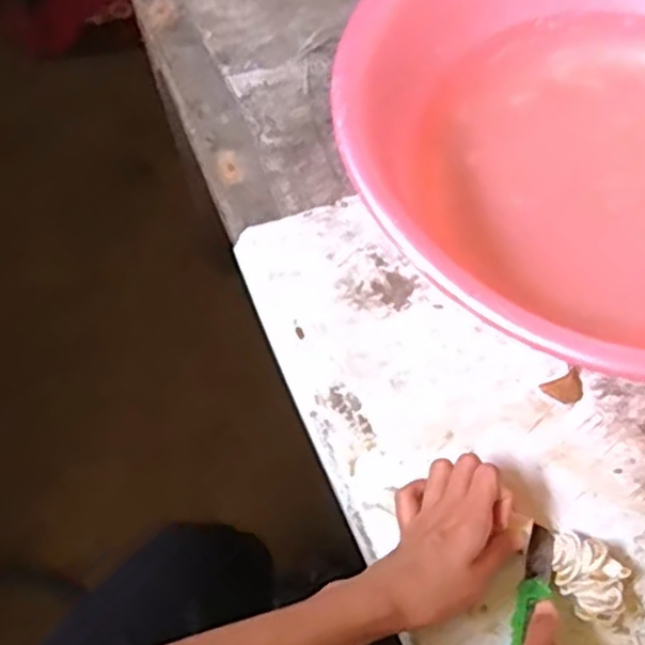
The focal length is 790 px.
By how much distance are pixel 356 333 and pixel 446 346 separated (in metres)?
0.067

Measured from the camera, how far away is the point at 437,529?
45.3cm

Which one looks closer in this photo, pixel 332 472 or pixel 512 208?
pixel 332 472

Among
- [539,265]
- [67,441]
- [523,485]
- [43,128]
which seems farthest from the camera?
[43,128]

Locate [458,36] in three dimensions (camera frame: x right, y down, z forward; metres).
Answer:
(0.110, -0.223, 0.647)

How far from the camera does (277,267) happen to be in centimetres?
61.7

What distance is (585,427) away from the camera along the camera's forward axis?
532 mm

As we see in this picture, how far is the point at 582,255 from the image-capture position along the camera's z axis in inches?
23.86

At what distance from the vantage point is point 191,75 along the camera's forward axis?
71.7 cm

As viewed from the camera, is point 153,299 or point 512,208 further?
point 153,299

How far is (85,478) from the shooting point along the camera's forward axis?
128.6 cm

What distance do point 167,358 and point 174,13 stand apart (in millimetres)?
692

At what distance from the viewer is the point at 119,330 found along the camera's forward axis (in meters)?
1.361

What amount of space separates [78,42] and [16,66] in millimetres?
121

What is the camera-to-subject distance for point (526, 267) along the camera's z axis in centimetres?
60.1

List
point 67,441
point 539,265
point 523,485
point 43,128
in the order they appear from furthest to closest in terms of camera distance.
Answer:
point 43,128 > point 67,441 > point 539,265 > point 523,485

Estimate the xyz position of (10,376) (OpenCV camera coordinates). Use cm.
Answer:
(-49.1, 9.2, 132.9)

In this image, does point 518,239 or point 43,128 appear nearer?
point 518,239

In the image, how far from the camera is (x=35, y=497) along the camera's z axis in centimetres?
126.5

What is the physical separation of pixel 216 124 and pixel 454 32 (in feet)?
0.676

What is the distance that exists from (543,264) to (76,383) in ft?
3.094

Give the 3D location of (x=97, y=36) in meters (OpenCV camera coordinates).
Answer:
(-0.397, -0.508, 1.575)

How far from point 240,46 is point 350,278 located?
253 millimetres
